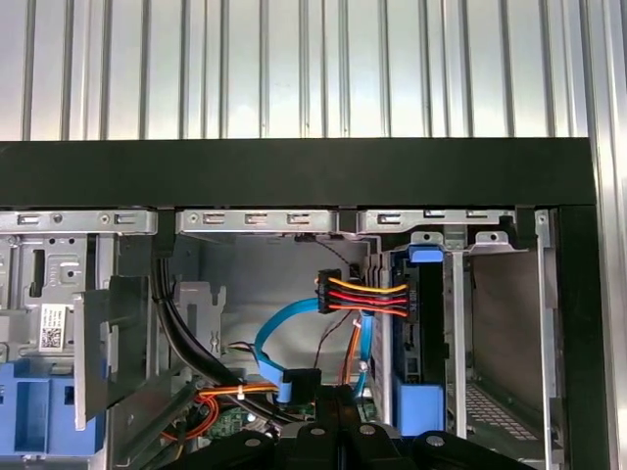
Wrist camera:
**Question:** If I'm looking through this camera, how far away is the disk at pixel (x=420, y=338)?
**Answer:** approx. 21.1 centimetres

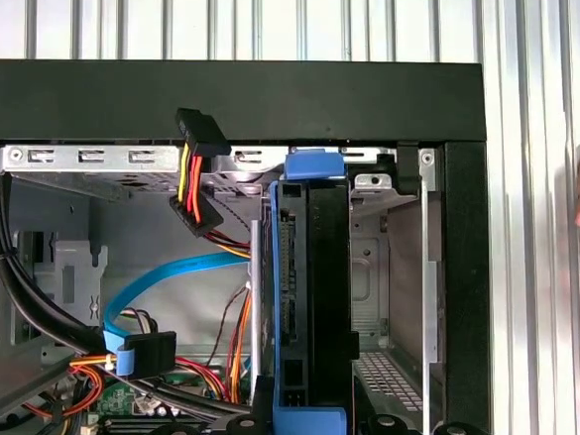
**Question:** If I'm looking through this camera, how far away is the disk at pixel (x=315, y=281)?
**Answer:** approx. 12.2 centimetres

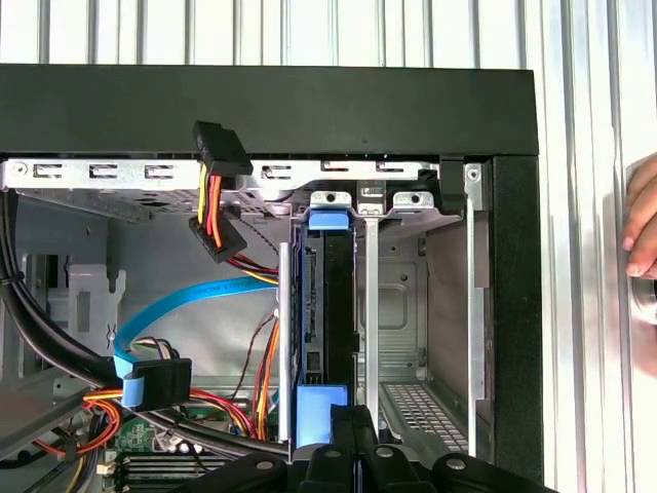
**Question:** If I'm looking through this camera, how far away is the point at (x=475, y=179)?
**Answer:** approx. 16.4 centimetres

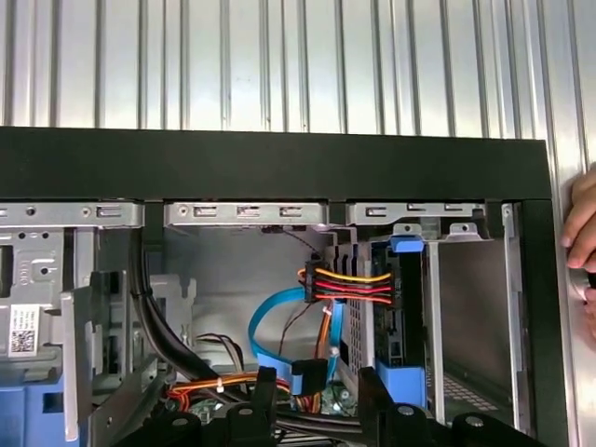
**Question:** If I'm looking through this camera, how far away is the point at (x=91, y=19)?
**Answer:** approx. 35.9 centimetres

